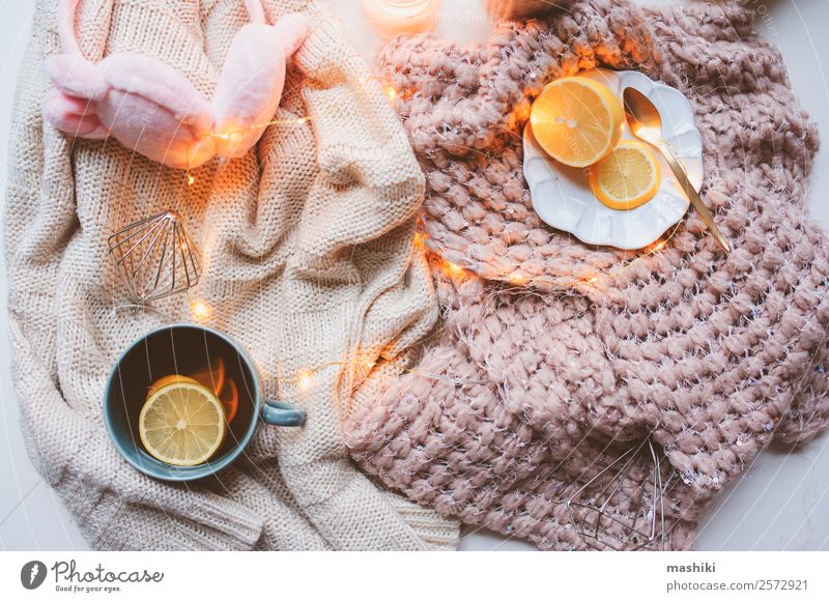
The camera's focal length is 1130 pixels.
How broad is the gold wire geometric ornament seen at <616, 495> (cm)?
6.8
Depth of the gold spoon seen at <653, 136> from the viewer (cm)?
79.1
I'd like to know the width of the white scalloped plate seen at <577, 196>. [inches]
5.0
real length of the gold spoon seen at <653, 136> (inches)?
5.4
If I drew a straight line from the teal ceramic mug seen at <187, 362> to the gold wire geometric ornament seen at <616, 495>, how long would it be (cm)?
31.7
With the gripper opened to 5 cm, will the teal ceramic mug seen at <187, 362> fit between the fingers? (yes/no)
No.
